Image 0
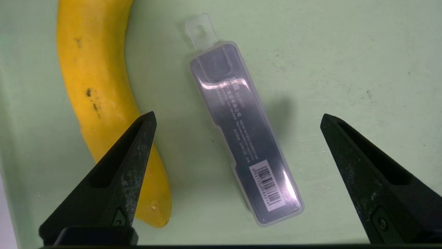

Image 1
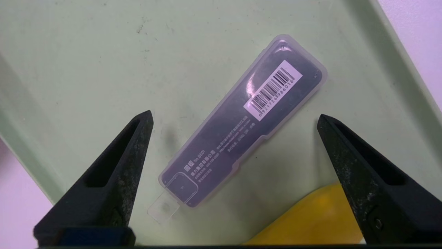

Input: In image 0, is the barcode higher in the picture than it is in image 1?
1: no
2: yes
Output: 1: no
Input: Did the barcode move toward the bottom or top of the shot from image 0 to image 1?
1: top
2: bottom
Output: 1: top
